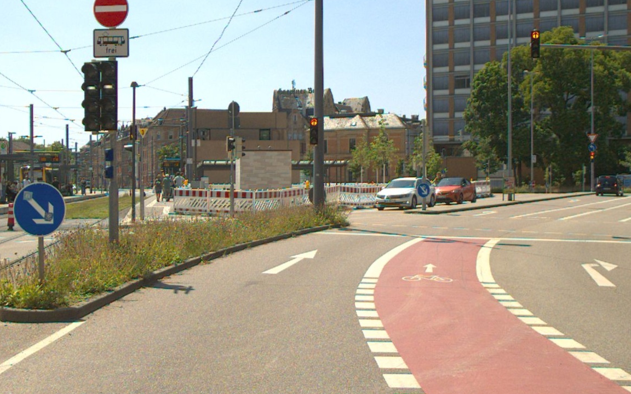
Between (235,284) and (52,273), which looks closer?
(52,273)

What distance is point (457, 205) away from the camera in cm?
4245

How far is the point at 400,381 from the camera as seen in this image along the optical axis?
710 cm

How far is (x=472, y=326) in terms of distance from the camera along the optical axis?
385 inches

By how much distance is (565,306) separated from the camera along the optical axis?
456 inches

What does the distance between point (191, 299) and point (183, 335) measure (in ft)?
8.48

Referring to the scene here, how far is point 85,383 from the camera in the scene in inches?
262

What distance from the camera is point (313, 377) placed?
7.16m

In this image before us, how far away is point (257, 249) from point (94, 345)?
36.0ft

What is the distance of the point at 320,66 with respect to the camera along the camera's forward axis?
27.9 m

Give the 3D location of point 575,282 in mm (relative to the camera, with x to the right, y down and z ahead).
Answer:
(4145, 1295, 14417)

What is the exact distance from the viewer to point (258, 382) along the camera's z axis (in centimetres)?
689

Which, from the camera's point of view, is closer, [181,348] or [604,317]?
[181,348]

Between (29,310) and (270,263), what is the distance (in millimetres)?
7368

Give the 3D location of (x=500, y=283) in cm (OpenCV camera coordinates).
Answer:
(289, 129, 1408)

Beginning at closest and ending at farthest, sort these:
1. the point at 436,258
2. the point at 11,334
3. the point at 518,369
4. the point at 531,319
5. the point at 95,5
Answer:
the point at 518,369 → the point at 11,334 → the point at 531,319 → the point at 95,5 → the point at 436,258

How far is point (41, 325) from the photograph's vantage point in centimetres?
957

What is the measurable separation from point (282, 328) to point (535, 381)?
3069 millimetres

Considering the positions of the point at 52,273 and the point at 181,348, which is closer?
the point at 181,348

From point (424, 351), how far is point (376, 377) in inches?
54.2

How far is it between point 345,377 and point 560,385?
168 cm

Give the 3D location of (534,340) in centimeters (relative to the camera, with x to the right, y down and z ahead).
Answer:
(218, 136, 897)

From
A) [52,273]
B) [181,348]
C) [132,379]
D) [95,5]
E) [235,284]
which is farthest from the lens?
[95,5]
